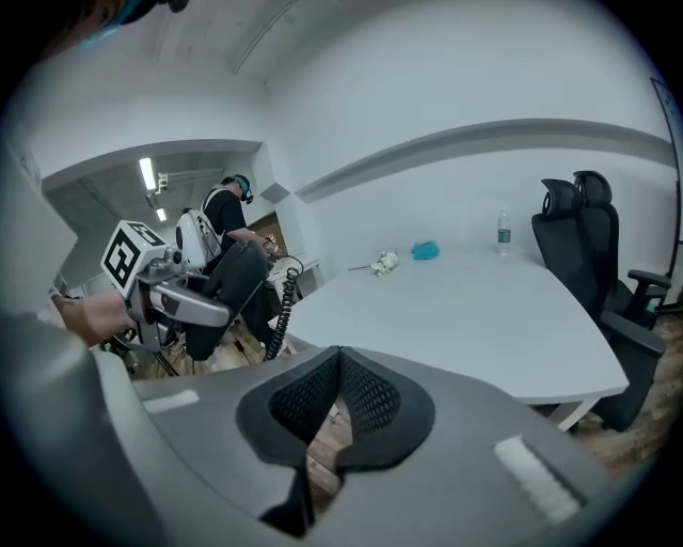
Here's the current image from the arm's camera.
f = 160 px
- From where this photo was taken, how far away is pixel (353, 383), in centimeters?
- Roughly 7.9 cm.
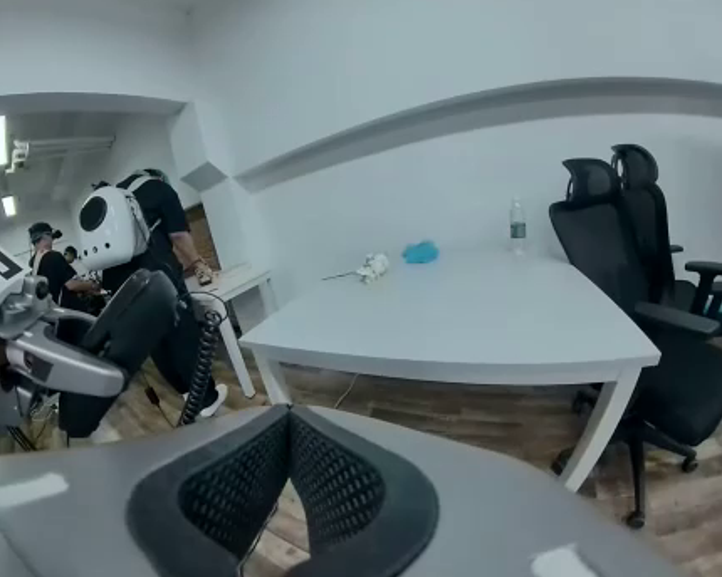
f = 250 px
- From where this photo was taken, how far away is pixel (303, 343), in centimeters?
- Roughly 63.5 cm.
